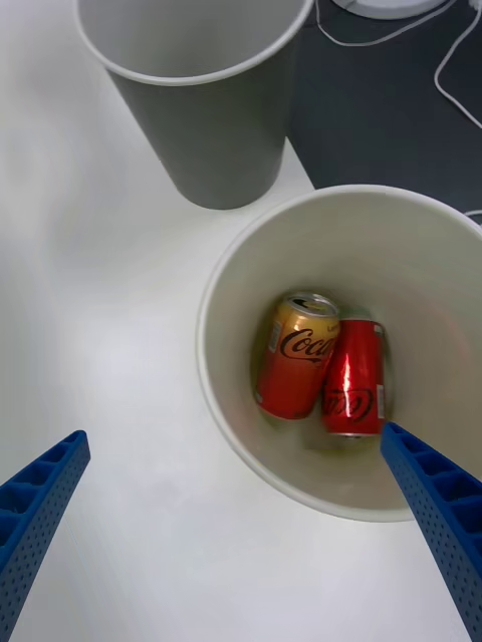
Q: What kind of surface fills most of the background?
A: A smooth white surface
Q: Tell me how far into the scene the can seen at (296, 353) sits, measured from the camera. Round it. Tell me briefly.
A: 14 inches from the camera.
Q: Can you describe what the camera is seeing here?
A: Two round bins stand on a pale surface, seen from above between a pair of blue gripper fingers. The nearer bin holds two Coca-Cola cans, one shading from gold to red and the other red. White cables lie across a dark area near the top right.
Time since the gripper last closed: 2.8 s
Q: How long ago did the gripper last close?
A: The gripper last closed 2.8 s ago.
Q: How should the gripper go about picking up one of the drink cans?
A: Reach in from above without hitting the bin's rim, and grip the can gently so it doesn't get crushed.
